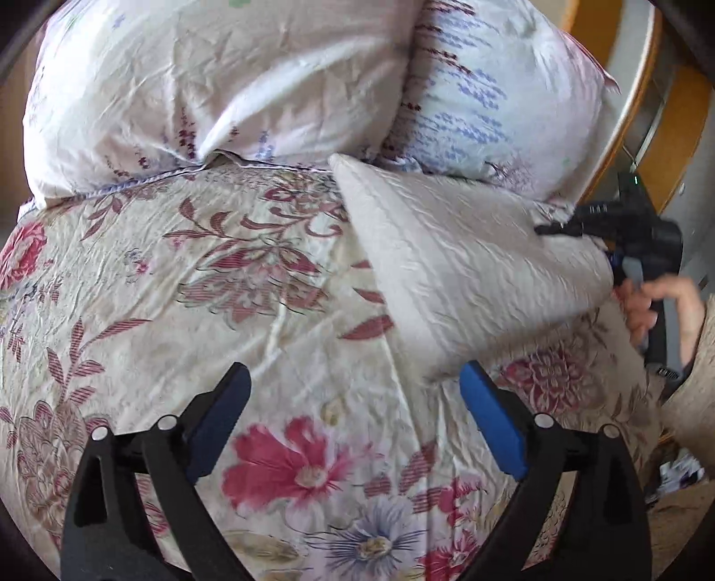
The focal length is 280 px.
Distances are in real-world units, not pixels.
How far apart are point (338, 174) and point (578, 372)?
0.305 m

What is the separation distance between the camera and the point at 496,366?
185 millimetres

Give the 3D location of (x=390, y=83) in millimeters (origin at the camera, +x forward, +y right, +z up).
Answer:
(234, 37, 228)

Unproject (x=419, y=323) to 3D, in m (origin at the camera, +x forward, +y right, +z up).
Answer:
(0.144, 0.034, -0.016)

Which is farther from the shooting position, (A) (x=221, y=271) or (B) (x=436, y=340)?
(A) (x=221, y=271)

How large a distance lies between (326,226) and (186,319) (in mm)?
140

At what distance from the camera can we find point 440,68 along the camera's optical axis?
0.242 m

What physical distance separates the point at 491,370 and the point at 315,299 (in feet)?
0.453

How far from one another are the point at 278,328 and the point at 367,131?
230 millimetres

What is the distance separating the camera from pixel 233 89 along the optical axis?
18.6 cm

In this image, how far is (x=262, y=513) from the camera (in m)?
0.097

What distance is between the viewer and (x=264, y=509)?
9.8cm

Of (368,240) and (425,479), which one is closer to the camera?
(425,479)

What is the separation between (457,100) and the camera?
26.6cm

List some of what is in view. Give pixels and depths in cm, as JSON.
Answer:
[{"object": "bed", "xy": [277, 313], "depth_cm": 17.2}]

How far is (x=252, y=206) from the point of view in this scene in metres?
0.238

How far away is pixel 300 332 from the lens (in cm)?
16.7

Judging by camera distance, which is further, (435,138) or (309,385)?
(435,138)
